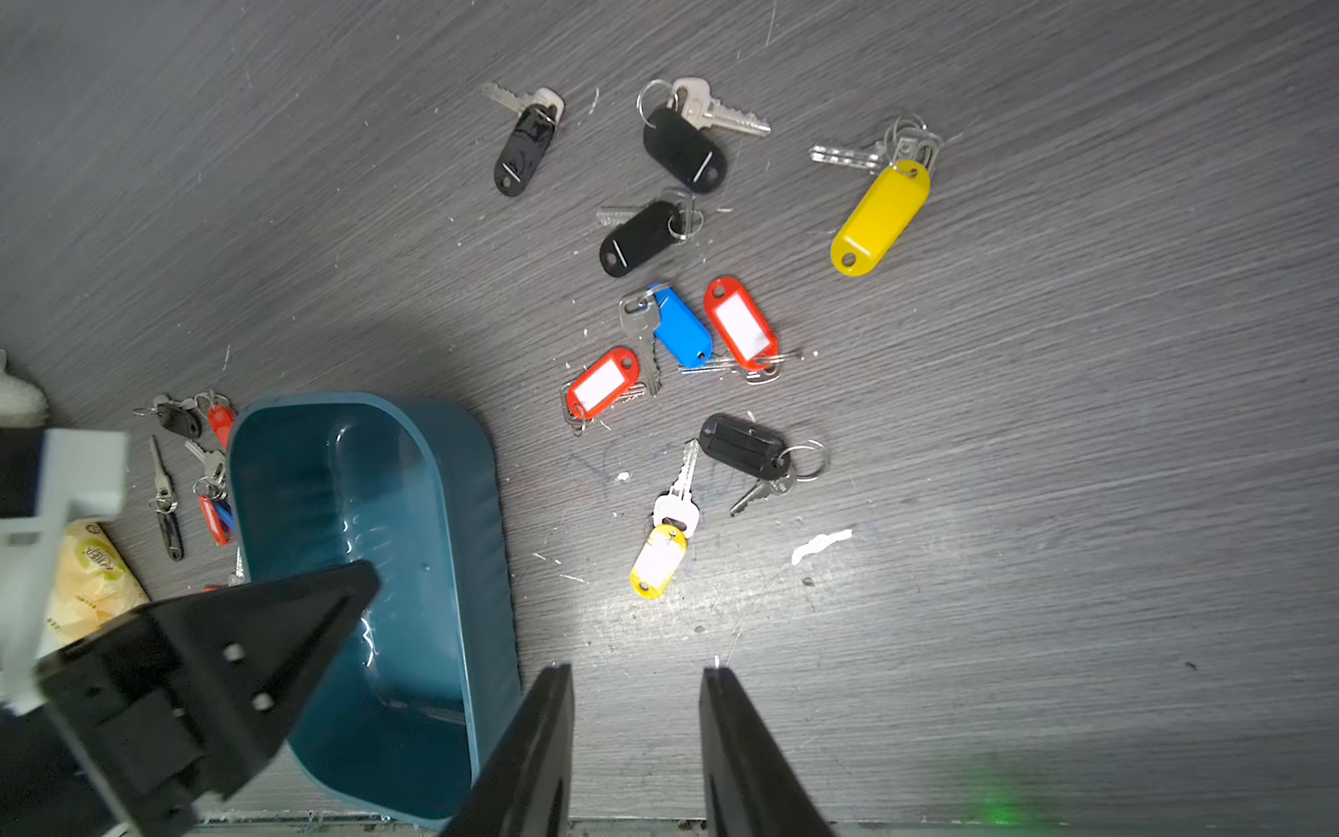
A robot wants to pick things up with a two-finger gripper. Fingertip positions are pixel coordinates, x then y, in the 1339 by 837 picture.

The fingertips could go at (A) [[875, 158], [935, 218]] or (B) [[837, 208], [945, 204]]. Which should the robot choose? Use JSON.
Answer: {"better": "A", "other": "slips"}

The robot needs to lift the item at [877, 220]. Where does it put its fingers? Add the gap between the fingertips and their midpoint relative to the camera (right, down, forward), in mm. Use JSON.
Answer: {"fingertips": [[849, 175], [930, 237]], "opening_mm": 44, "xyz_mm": [109, -91, 212]}

